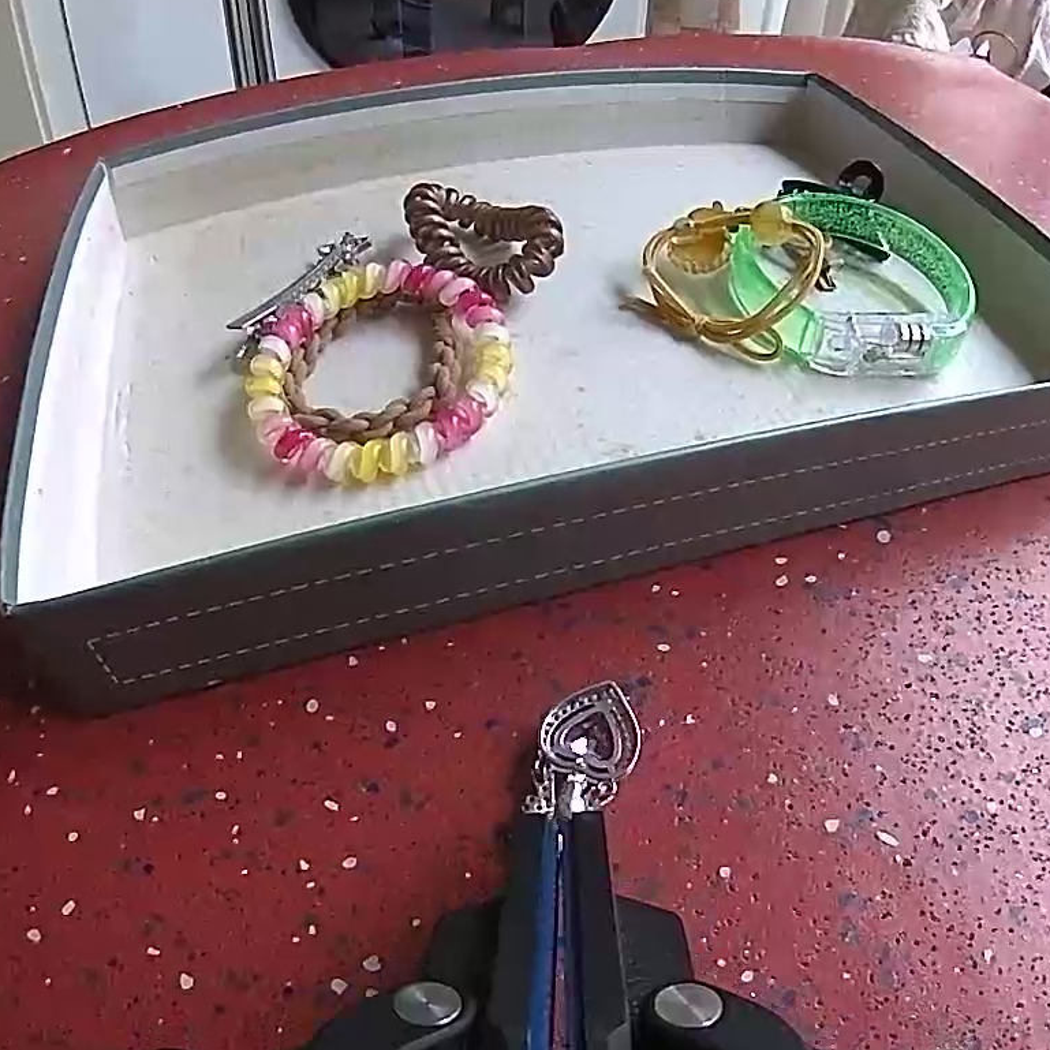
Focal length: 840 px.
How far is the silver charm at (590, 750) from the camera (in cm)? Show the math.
Real size ≈ 1.8 cm
Edge pixels: (539, 740), (636, 760)
Apparent size = sqrt((636 - 539)^2 + (760 - 740)^2) = 99 px
Distance = focal length * real size / apparent size = 840 * 1.8 / 99 = 15.3 cm
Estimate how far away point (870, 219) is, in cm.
23.5
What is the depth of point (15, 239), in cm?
27.3
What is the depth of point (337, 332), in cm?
21.5
